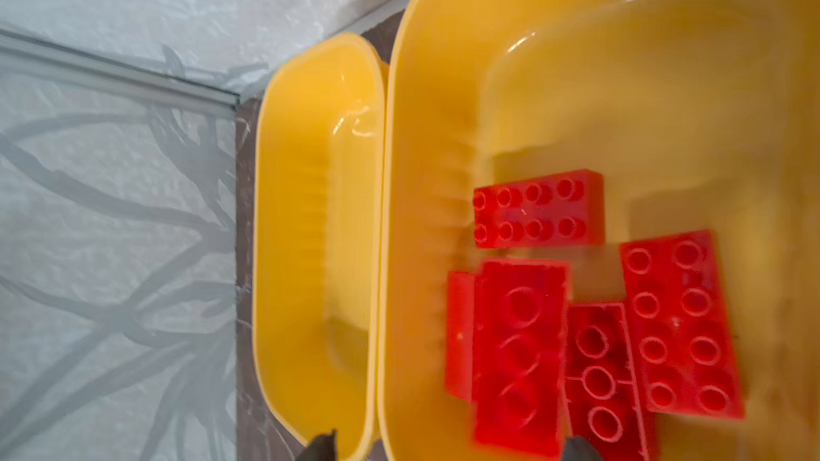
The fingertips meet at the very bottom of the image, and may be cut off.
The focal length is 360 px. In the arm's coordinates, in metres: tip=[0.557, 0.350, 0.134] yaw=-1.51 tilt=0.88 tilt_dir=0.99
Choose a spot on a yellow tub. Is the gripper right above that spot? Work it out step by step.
Yellow tub: pixel (678, 56)
Spot straight below the gripper: (587, 366)
Error right in the picture ≈ 0.034 m
Error up in the picture ≈ 0.123 m
Picture right, in the arm's axes = (cos(yaw), sin(yaw)) = (cos(-1.51), sin(-1.51)) = (0.061, -0.998)
Picture up, in the arm's axes = (-sin(yaw), cos(yaw)) = (0.998, 0.061)
Move = error right × picture right + error up × picture up = 0.034 × (0.061, -0.998) + 0.123 × (0.998, 0.061) = (0.125, -0.026) m
New position = tip + move = (0.557, 0.350) + (0.125, -0.026) = (0.682, 0.324) m
Length of the move = √(0.125² + (-0.026)²) = 0.128 m
Lined up (within 0.02 m)? 0.128 ≥ 0.02, so no
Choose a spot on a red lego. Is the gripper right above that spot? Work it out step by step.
Red lego: pixel (549, 210)
Spot straight below the gripper: (587, 366)
Error right in the picture ≈ -0.018 m
Error up in the picture ≈ 0.066 m
Picture right, in the arm's axes = (cos(yaw), sin(yaw)) = (cos(-1.51), sin(-1.51)) = (0.061, -0.998)
Picture up, in the arm's axes = (-sin(yaw), cos(yaw)) = (0.998, 0.061)
Move = error right × picture right + error up × picture up = -0.018 × (0.061, -0.998) + 0.066 × (0.998, 0.061) = (0.065, 0.022) m
New position = tip + move = (0.557, 0.350) + (0.065, 0.022) = (0.622, 0.372) m
Length of the move = √(0.065² + 0.022²) = 0.069 m
Lined up (within 0.02 m)? 0.069 ≥ 0.02, so no
